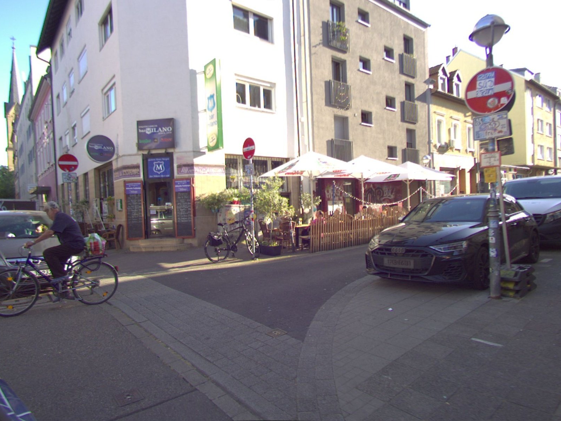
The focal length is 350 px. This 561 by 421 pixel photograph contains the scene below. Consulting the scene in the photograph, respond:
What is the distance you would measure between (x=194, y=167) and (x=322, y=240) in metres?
5.16

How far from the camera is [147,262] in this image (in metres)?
9.62

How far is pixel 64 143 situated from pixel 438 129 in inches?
989

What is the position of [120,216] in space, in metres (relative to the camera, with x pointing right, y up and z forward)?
(-6.04, -0.22, 13.09)

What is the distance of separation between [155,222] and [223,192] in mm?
3027

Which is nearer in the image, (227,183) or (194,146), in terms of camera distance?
(194,146)

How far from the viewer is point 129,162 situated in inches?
491

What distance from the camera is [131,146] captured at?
12.5 meters

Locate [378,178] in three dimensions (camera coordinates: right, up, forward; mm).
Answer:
(4768, 1495, 17089)

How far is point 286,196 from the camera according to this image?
9855 millimetres

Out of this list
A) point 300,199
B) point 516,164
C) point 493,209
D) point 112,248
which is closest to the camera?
point 493,209

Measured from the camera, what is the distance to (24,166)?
4839cm

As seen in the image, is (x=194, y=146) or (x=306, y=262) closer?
(x=306, y=262)

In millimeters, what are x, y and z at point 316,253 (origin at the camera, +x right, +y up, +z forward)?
(1021, -1190, 10039)

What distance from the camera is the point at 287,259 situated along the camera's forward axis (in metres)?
9.11

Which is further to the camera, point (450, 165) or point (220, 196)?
point (450, 165)

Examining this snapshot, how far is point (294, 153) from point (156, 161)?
5908mm

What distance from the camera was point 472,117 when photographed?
4877mm

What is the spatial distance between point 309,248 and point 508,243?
6.68 metres

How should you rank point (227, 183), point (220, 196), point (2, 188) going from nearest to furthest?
point (220, 196)
point (227, 183)
point (2, 188)

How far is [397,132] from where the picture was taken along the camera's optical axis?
20679 mm

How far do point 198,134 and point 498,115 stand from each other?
976 centimetres

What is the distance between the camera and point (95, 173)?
52.8 feet
